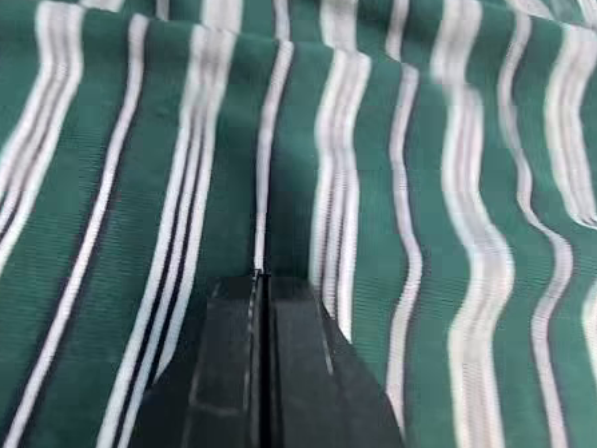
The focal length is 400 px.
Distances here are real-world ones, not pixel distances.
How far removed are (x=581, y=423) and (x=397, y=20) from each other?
5.11 inches

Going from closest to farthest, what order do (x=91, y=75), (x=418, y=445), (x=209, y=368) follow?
1. (x=209, y=368)
2. (x=418, y=445)
3. (x=91, y=75)

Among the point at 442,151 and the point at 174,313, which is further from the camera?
the point at 442,151

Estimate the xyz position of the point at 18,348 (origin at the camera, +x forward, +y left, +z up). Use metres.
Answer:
(0.075, 0.057, -0.025)

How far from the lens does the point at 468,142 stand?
0.132 m

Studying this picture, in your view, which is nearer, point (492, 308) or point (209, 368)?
point (209, 368)

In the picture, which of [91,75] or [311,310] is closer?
[311,310]

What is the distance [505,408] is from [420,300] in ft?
0.095

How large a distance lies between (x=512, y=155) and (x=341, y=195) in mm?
61

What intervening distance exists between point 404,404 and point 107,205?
0.083 meters

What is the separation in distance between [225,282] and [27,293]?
4.3 cm

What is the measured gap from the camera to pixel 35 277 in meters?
0.083

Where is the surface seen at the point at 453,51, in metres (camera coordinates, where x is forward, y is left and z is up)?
(0.148, -0.050, 0.056)

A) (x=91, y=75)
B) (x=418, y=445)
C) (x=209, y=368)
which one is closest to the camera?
(x=209, y=368)

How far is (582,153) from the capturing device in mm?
140

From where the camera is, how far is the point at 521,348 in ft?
0.322

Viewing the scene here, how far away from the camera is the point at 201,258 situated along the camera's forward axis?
0.097m

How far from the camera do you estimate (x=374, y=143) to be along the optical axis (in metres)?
0.124

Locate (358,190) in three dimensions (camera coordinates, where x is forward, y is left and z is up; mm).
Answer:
(111, -16, 8)

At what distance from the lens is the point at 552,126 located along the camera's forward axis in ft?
0.469

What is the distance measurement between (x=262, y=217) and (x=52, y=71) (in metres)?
0.071

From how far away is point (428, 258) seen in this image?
10.4cm

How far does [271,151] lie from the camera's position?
0.369 ft
